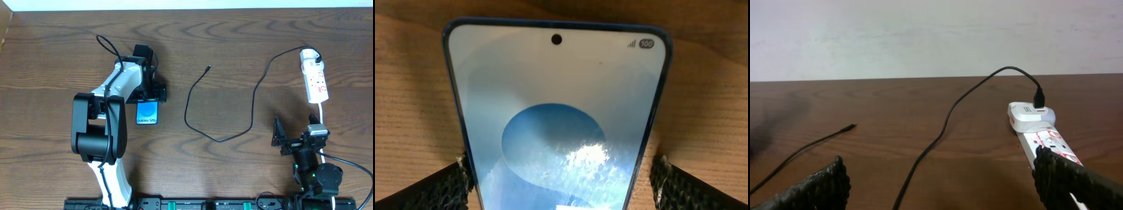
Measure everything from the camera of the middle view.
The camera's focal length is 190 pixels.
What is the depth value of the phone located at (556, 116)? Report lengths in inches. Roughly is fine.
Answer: 3 in.
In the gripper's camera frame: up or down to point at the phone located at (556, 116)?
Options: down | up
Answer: up
